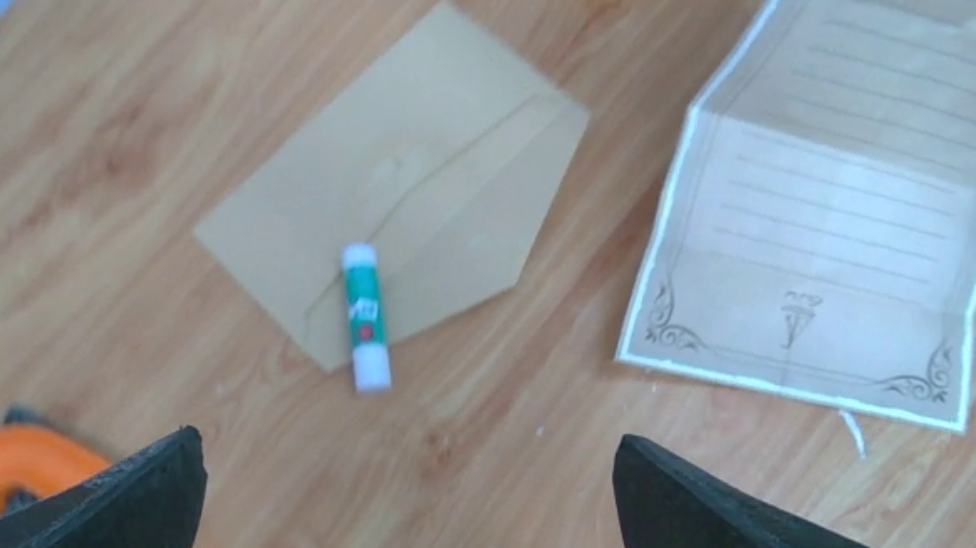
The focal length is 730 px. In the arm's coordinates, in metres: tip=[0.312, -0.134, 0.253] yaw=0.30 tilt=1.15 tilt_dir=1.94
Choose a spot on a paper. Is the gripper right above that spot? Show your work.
Paper: at (916, 72)
Spot straight below the gripper: (474, 512)
Offset right in the image ≈ 0.207 m
Offset up in the image ≈ 0.190 m
Image right, in the arm's axes = (cos(yaw), sin(yaw)) = (cos(0.30), sin(0.30)) = (0.955, 0.296)
Image up, in the arm's axes = (-sin(yaw), cos(yaw)) = (-0.296, 0.955)
Move = offset right × image right + offset up × image up = 0.207 × (0.955, 0.296) + 0.190 × (-0.296, 0.955) = (0.141, 0.243) m
New position = tip + move = (0.312, -0.134) + (0.141, 0.243) = (0.453, 0.109) m
Distance to move = √(0.141² + 0.243²) = 0.281 m
Lined up (within 0.02 m)? 0.281 ≥ 0.02, so no
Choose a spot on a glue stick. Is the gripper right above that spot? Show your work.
Glue stick: at (358, 257)
Spot straight below the gripper: (474, 512)
Offset right in the image ≈ -0.063 m
Offset up in the image ≈ 0.140 m
Image right, in the arm's axes = (cos(yaw), sin(yaw)) = (cos(0.30), sin(0.30)) = (0.955, 0.296)
Image up, in the arm's axes = (-sin(yaw), cos(yaw)) = (-0.296, 0.955)
Move = offset right × image right + offset up × image up = -0.063 × (0.955, 0.296) + 0.140 × (-0.296, 0.955) = (-0.102, 0.115) m
New position = tip + move = (0.312, -0.134) + (-0.102, 0.115) = (0.210, -0.019) m
Distance to move = √((-0.102)² + 0.115²) = 0.154 m
Lined up (within 0.02 m)? 0.154 ≥ 0.02, so no
